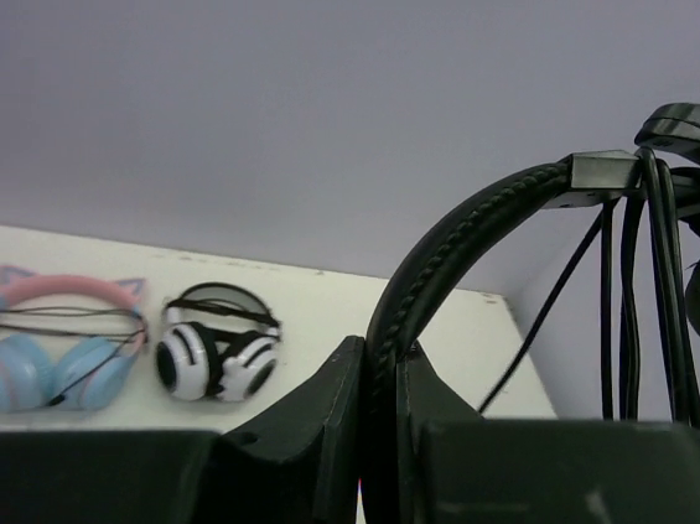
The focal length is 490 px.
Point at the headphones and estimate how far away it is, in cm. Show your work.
Location: (193, 371)
Edges: (162, 339), (277, 345)
Size in pixels = √((277 − 162)² + (345 − 339)²) = 115 px
Real size ≈ 14.2 cm
Distance = focal length × real size / size in pixels = 490 × 14.2 / 115 = 60.5 cm
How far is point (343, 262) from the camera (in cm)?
90.8
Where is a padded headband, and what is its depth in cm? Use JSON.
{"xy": [37, 286], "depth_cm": 61.1}
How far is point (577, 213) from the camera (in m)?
0.964
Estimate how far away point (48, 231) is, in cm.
69.6
